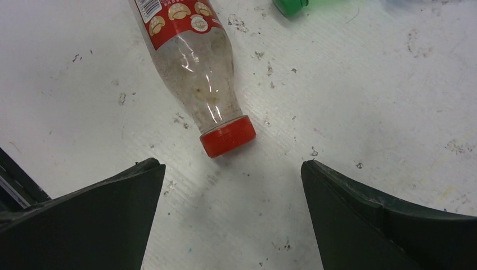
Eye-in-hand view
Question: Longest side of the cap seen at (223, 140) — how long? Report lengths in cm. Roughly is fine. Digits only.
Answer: 4

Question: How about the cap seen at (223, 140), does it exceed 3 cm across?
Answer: No

